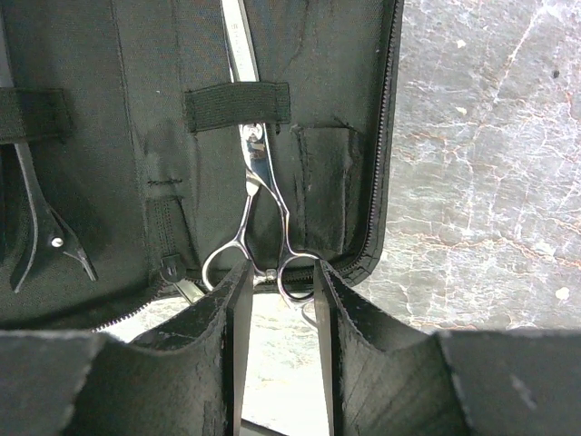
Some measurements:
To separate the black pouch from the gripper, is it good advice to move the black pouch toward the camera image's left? yes
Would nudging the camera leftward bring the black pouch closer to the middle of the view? yes
